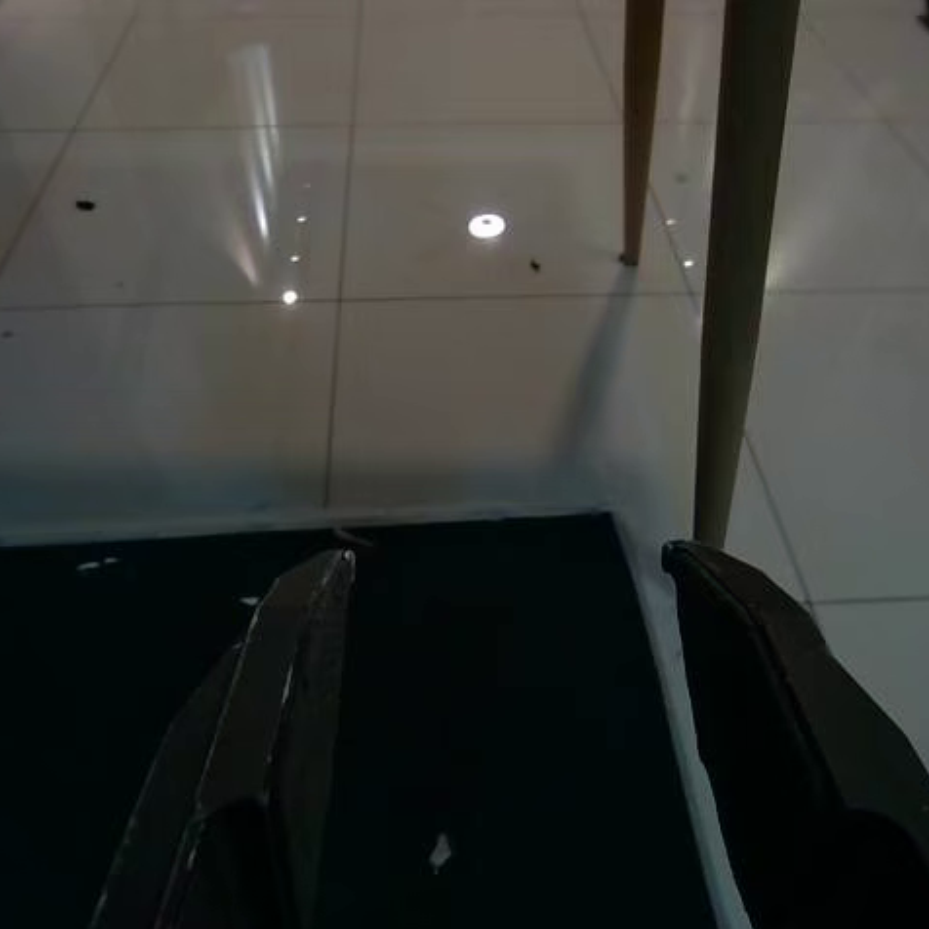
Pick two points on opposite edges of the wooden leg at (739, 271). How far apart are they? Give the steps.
True size: about 4.6 cm
Opposite edges: (707, 268), (766, 275)
Size in the image = sqrt((766 - 707)^2 + (275 - 268)^2) = 59 px
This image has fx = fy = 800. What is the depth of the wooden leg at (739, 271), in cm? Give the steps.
Distance = focal length * true size / size in the image = 800 * 4.6 / 59 = 62.4 cm
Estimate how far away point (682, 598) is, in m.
0.108
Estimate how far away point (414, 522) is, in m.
0.996
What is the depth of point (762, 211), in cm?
61.2
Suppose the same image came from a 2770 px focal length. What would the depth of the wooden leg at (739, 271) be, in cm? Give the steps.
Distance = focal length * true size / size in the image = 2770 * 4.6 / 59 = 216.0 cm
